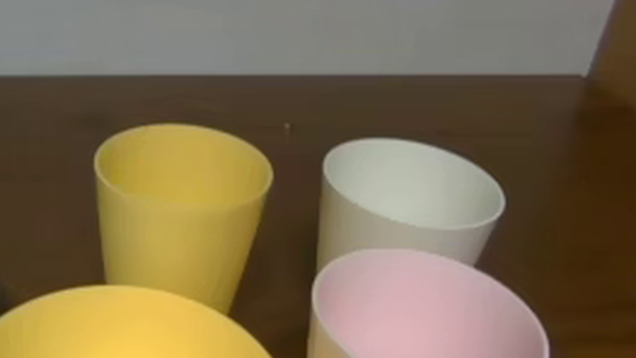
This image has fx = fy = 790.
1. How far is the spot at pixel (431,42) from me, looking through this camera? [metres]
0.710
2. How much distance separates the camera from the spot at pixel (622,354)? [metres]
0.429
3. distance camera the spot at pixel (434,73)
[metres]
0.728
